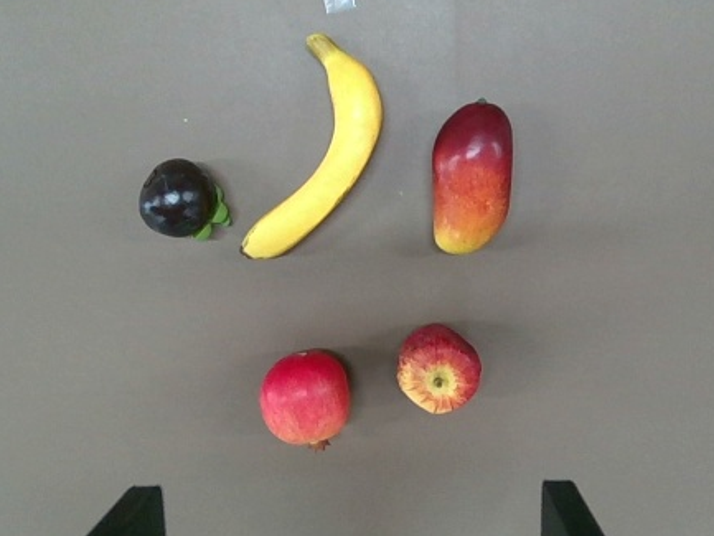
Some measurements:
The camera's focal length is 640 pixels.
- Viewing this image upside down (turned, not mirrored), which side of the apple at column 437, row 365 is the red fruit at column 305, row 385 on, right or left?
= right
- If the picture were rotated 90 degrees to the right, would the apple sit below or above the banana?
= below
- If the gripper ignored the item closer to the image's top edge, which of the banana or the red fruit at column 305, row 385 would it pick?
= the red fruit
- Scanning this photo from top to bottom, which of the apple or the banana do you reach last?
= the apple
